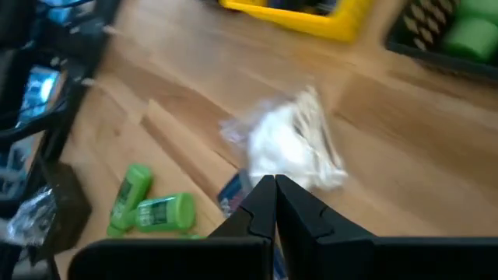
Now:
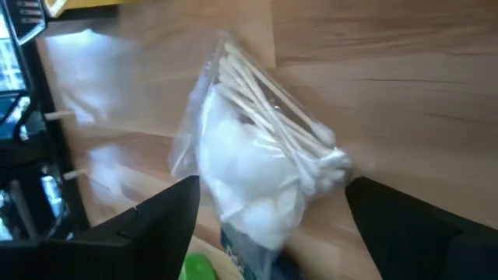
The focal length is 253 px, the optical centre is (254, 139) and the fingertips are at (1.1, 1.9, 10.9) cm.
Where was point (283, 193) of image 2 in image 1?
[300, 178]
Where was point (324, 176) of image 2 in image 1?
[330, 179]
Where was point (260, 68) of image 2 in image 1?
[323, 111]
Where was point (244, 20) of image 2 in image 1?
[327, 79]
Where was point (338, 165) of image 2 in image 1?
[338, 177]
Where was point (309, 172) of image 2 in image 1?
[325, 174]
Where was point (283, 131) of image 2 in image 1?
[319, 148]
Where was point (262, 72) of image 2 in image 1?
[323, 114]
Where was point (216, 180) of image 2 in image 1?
[262, 155]
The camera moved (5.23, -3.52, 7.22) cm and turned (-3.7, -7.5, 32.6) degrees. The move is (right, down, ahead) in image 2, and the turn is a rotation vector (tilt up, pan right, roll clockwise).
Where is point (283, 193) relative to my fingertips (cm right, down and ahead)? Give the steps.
Same point in image 1: (300, 178)
Lens distortion: small
Corrected for the turn = (300, 178) rotated by (3.7, 7.5, -32.6) degrees = (343, 122)
Disparity in y = 122 − 193 = -71 px
Pixels from centre = 122 − 139 = -17 px
Depth = (focal length × move down − pixels from centre × move ahead) / disparity = (253 × (-3.52) − (-17) × 7.22) / (-71) = (-890.56 − (-122.74)) / (-71) = -767.82 / (-71) = 10.8 cm
Right of the camera = (x − centre x) × depth / focal length = (283 − 254) × 10.8 / 253 = 1.2 cm
Down from the camera = (y − centre y) × depth / focal length = (193 − 139) × 10.8 / 253 = 2.3 cm
Offset = (right, down, depth) − fingertips = (1.2, 2.3, 10.8) − (1.1, 1.9, 10.9) = (0.1, 0.4, -0.1) cm
Is that point where the fingertips would close? yes
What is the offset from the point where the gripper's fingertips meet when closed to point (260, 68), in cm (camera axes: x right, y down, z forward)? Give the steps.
Same point in image 1: (323, 111)
Lens distortion: small
Corrected for the turn = (323, 111) rotated by (3.7, 7.5, -32.6) degrees = (327, 50)
Disparity in x = 327 − 260 = 67 px
Pixels from centre = 327 − 254 = 73 px
Depth = (focal length × move right − pixels from centre × move ahead) / disparity = (253 × 5.23 − 73 × 7.22) / 67 = (1323.19 − 527.06) / 67 = 796.13 / 67 = 11.9 cm
Right of the camera = (x − centre x) × depth / focal length = (260 − 254) × 11.9 / 253 = 0.3 cm
Down from the camera = (y − centre y) × depth / focal length = (68 − 139) × 11.9 / 253 = -3.3 cm
Offset = (right, down, depth) − fingertips = (0.3, -3.3, 11.9) − (1.1, 1.9, 10.9) = (-0.8, -5.2, 1.0) cm
Is that point where the fingertips would close? no
